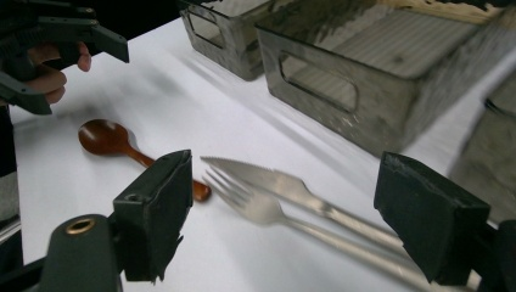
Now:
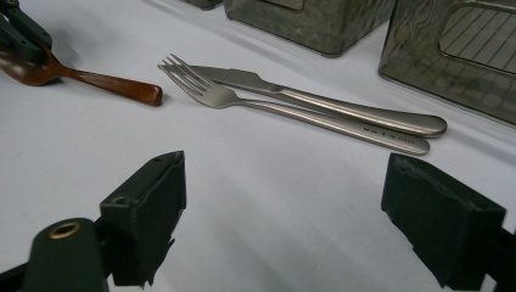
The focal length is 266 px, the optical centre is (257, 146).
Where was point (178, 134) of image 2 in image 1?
[220, 258]
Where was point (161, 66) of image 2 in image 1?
[204, 159]
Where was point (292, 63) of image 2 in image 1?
[342, 166]
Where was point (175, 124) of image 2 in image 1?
[218, 243]
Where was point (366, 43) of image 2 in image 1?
[426, 140]
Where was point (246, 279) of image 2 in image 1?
out of view
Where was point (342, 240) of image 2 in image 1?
out of view
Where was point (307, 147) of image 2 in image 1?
out of view
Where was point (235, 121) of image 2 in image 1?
[280, 247]
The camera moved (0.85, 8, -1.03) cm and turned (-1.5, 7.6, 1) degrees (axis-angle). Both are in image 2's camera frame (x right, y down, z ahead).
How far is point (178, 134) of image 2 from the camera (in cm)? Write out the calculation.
In image 1: (220, 258)
Lens distortion: small
Without the rotation = (220, 258) rotated by (1.5, -7.6, -1) degrees = (186, 254)
Parallax in y = 254 - 134 = 120 px
Pixels from centre = 254 - 146 = 108 px
Depth = (focal length × move down - pixels from centre × move ahead) / parallax = (266 × 8 - 108 × (-1.03)) / 120 = (2128 - (-111.24)) / 120 = 2239.24 / 120 = 18.7 cm
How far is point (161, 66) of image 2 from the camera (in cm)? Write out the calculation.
In image 1: (204, 159)
Lens distortion: small
Without the rotation = (204, 159) rotated by (1.5, -7.6, -1) degrees = (166, 154)
Parallax in y = 154 - 66 = 88 px
Pixels from centre = 154 - 146 = 8 px
Depth = (focal length × move down - pixels from centre × move ahead) / parallax = (266 × 8 - 8 × (-1.03)) / 88 = (2128 - (-8.24)) / 88 = 2136.24 / 88 = 24.3 cm
